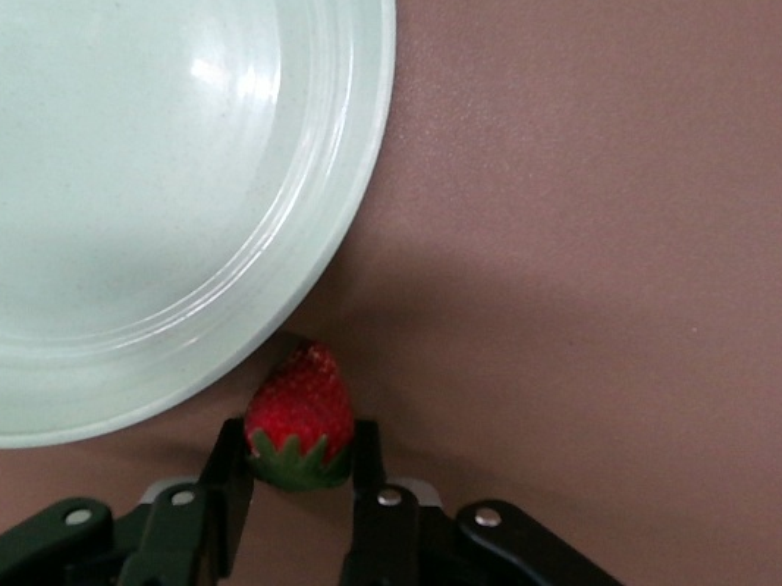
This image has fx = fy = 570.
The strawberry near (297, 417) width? 2.7 cm
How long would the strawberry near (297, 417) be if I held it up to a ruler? 3.8 cm
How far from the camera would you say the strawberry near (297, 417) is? 13.6 cm
